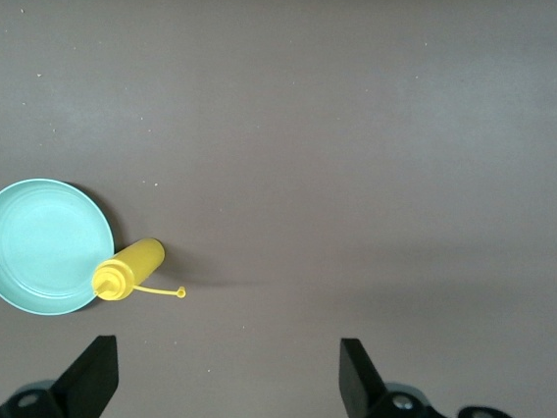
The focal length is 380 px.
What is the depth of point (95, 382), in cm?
12.9
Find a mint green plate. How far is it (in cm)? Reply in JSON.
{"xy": [44, 236], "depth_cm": 55.1}
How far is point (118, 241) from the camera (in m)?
0.557
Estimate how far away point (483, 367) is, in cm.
57.3
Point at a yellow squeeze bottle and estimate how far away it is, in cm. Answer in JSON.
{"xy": [121, 275], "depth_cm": 40.8}
